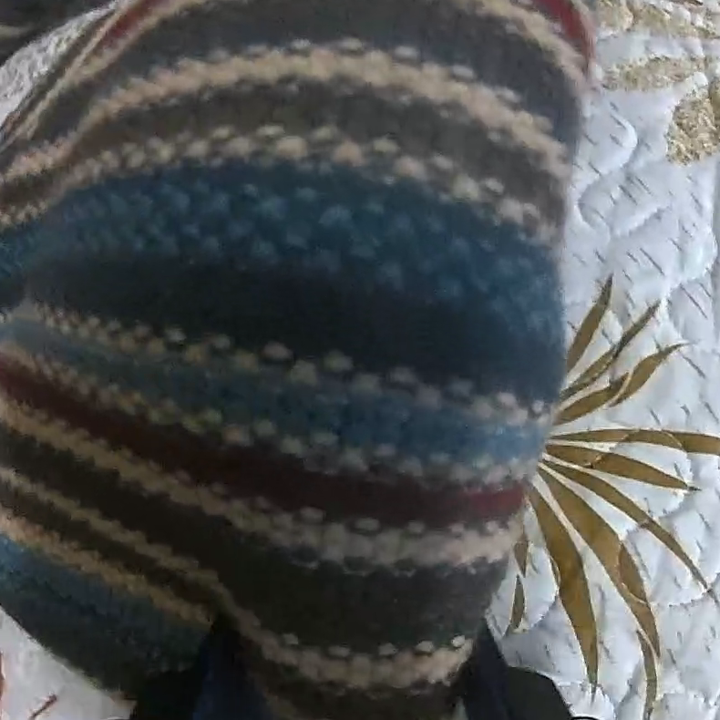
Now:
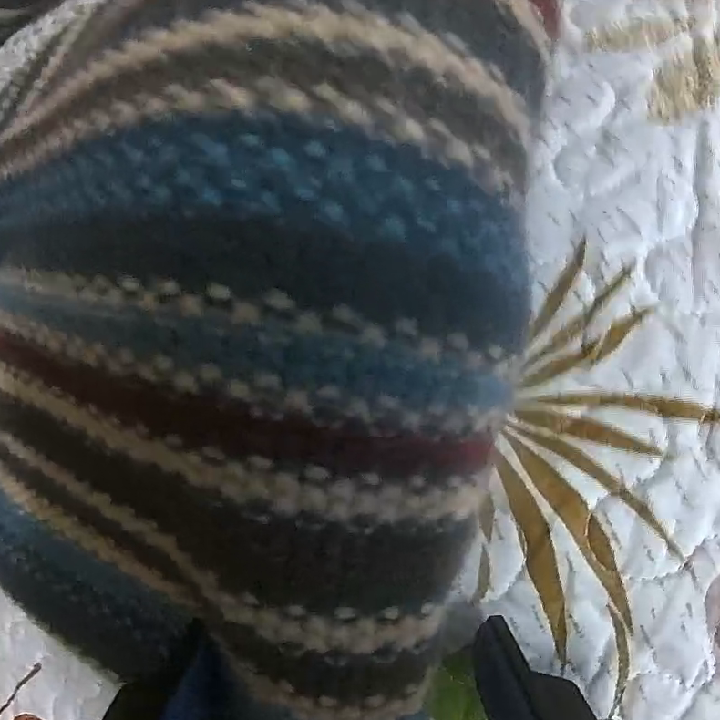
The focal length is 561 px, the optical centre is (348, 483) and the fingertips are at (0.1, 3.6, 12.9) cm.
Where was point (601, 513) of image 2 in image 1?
[631, 544]
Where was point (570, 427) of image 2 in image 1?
[599, 463]
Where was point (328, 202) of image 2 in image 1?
[388, 262]
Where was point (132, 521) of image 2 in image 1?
[170, 558]
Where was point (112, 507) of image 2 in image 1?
[147, 545]
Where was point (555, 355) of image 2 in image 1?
[585, 392]
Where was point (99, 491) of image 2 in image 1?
[131, 530]
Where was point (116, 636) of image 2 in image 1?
[141, 667]
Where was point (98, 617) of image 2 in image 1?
[123, 648]
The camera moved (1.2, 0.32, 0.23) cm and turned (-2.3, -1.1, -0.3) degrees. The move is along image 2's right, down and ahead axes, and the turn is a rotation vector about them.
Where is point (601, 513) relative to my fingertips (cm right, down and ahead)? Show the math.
Match in image 1: (631, 544)
Lens distortion: too large to triangulate
Depth ~ 11.6 cm
Right of the camera ~ 5.7 cm
Down from the camera ~ 0.7 cm
Offset = (right, down, depth) - fingertips = (5.7, 0.7, 11.6) - (0.1, 3.6, 12.9) = (5.6, -2.9, -1.3) cm
If I closed now, would that point be between the fingertips? no
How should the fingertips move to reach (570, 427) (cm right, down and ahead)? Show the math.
Match in image 1: (599, 463)
Lens distortion: too large to triangulate
Depth ~ 12.1 cm
Right of the camera ~ 5.1 cm
Down from the camera ~ -1.3 cm
Offset = (right, down, depth) - fingertips = (5.1, -1.3, 12.1) - (0.1, 3.6, 12.9) = (5.0, -4.9, -0.8) cm
If I closed now, would that point be between the fingertips? no
